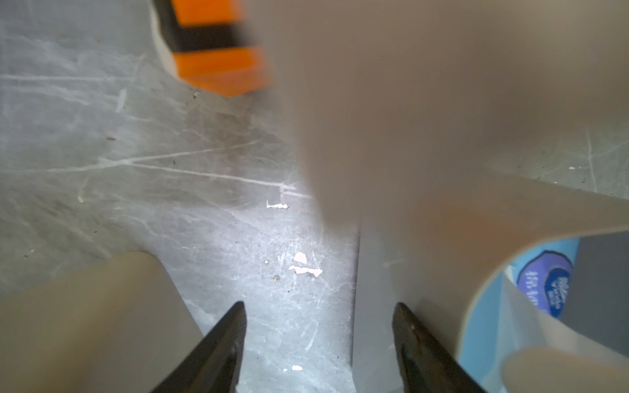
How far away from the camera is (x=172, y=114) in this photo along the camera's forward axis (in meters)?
0.110

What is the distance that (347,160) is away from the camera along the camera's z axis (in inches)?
5.37

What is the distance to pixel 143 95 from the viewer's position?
0.106 metres

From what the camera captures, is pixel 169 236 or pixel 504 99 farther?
pixel 504 99

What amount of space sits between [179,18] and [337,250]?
13.9 centimetres

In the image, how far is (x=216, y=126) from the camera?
116mm

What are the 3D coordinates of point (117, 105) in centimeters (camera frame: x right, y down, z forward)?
(-9.5, -3.9, 10.5)

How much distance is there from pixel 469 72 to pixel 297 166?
0.122 metres

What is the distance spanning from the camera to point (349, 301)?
16.9 centimetres

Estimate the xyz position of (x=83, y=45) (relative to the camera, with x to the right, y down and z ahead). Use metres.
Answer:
(-0.102, -0.060, 0.096)

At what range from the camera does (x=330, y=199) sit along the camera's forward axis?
0.142m

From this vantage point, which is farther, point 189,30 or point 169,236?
point 169,236

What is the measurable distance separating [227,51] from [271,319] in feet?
0.531

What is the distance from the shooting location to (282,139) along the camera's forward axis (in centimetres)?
12.5

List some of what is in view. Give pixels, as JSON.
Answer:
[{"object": "blue tissue pack", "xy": [542, 282]}]

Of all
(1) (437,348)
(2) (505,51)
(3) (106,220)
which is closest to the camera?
(1) (437,348)

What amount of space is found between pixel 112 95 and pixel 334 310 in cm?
18.2

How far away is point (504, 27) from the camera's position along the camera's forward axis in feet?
0.442
